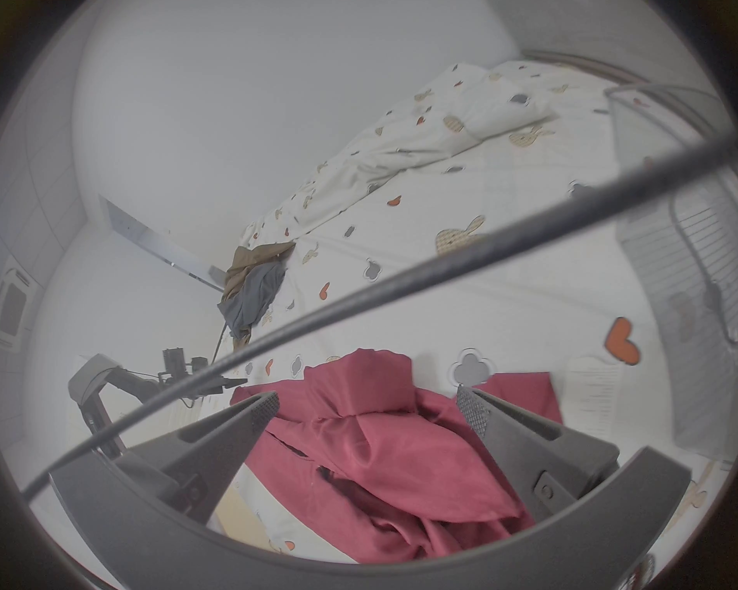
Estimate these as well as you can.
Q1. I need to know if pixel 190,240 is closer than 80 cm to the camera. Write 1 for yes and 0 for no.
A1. 0

